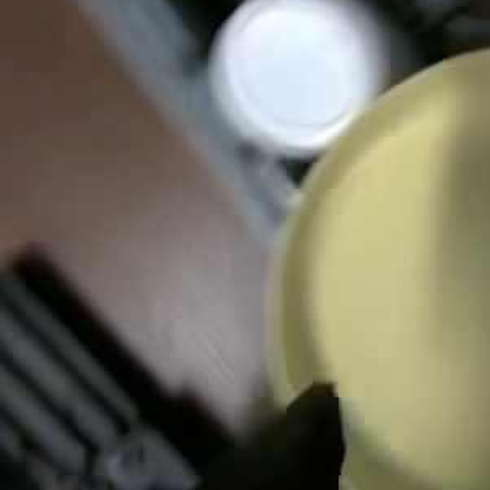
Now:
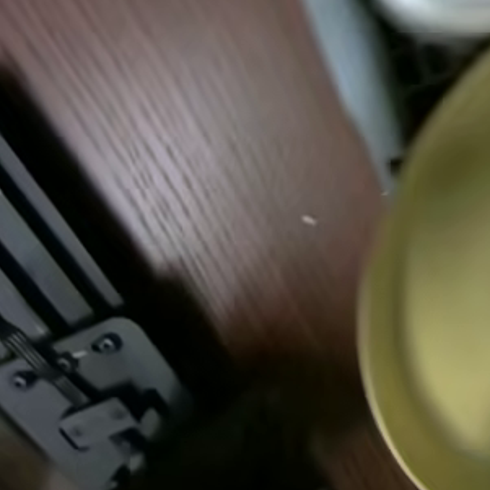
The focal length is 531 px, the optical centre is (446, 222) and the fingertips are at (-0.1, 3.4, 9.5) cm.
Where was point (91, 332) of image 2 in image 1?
[121, 449]
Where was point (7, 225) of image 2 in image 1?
[48, 371]
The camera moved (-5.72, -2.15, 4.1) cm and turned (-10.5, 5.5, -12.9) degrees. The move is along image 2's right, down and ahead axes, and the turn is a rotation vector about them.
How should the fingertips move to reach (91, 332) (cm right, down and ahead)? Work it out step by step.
Match in image 1: (121, 449)
Lens distortion: small
Corrected for the turn = (121, 449) rotated by (10.5, -5.5, 12.9) degrees = (31, 270)
Parallax in y = 270 - 332 = -62 px
Pixels from centre = 270 - 222 = 48 px
Depth = (focal length * move down - pixels from centre * move ahead) / parallax = (531 * (-2.15) - 48 * 4.1) / (-62) = (-1141.65 - 196.8) / (-62) = -1338.45 / (-62) = 21.6 cm
Right of the camera ~ -14.6 cm
Down from the camera ~ 4.6 cm
From the fingertips = (right, down, depth) - fingertips = (-14.6, 4.6, 21.6) - (-0.1, 3.4, 9.5) = (-14.5, 1.2, 12.1) cm
Between the fingers? no
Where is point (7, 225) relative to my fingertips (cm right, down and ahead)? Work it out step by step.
Match in image 1: (48, 371)
Lens distortion: small
Corrected for the turn = (48, 371) rotated by (10.5, -5.5, 12.9) degrees = (-43, 176)
Parallax in x = -43 - 7 = -50 px
Pixels from centre = -43 - 446 = -489 px
Depth = (focal length * move right - pixels from centre * move ahead) / parallax = (531 * (-5.72) - (-489) * 4.1) / (-50) = (-3037.32 - (-2004.9)) / (-50) = -1032.42 / (-50) = 20.6 cm
Right of the camera ~ -17.3 cm
Down from the camera ~ 0.1 cm
From the fingertips = (right, down, depth) - fingertips = (-17.3, 0.1, 20.6) - (-0.1, 3.4, 9.5) = (-17.2, -3.3, 11.1) cm
Between the fingers? no
